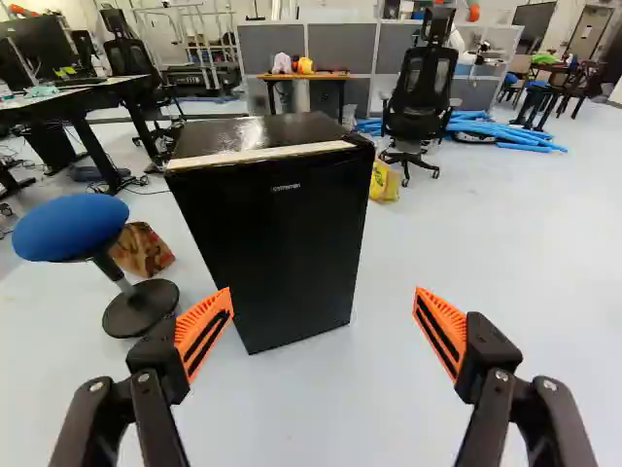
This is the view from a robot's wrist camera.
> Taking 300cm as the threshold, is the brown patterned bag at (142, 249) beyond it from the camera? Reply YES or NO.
NO
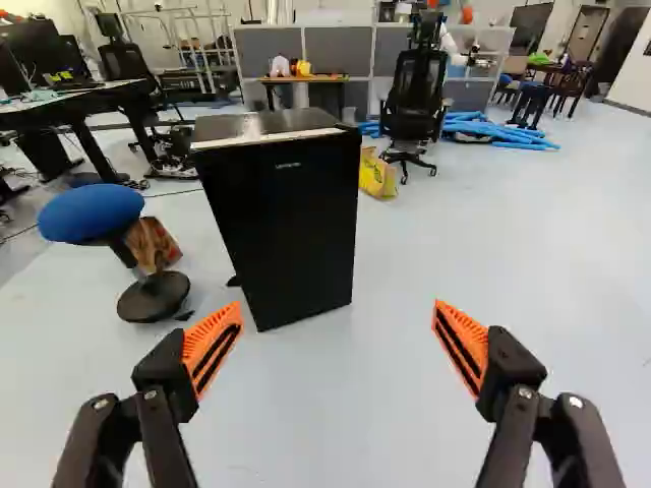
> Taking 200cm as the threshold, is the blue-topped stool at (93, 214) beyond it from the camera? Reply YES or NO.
NO
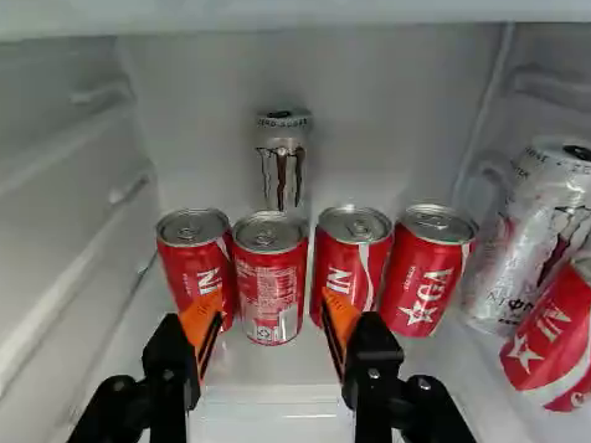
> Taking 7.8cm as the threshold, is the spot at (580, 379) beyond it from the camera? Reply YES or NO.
YES
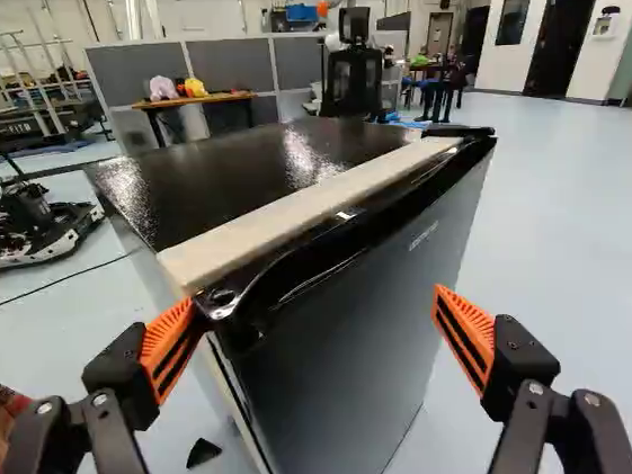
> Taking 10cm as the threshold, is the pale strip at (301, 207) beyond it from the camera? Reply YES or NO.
YES
